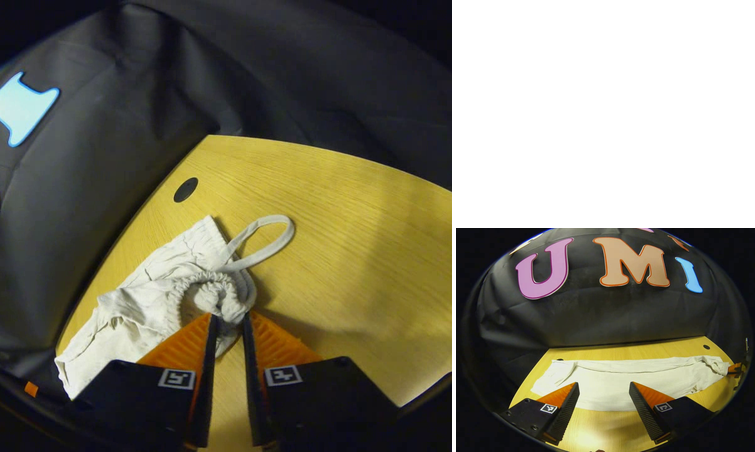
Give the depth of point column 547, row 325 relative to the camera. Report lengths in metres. 0.340 m
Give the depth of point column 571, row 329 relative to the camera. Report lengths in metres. 0.357 m
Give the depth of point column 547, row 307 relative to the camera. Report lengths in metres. 0.299 m
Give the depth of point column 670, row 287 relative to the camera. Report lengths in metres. 0.254 m
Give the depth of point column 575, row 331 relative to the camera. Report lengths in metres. 0.364 m
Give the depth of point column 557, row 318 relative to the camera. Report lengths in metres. 0.328 m
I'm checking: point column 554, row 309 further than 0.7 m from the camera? no
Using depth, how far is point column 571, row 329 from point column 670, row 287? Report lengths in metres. 0.416 m
